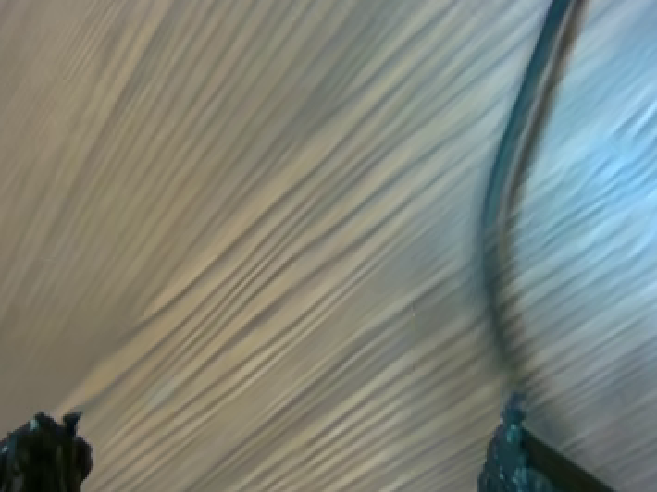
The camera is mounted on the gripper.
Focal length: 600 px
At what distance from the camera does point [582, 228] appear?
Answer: 17.8 cm
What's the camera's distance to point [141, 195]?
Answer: 27.3 cm
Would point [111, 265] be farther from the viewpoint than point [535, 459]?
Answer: Yes
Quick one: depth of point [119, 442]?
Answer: 27.9 cm
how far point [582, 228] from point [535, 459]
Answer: 11.2 cm
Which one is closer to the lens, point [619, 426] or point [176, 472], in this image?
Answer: Point [619, 426]
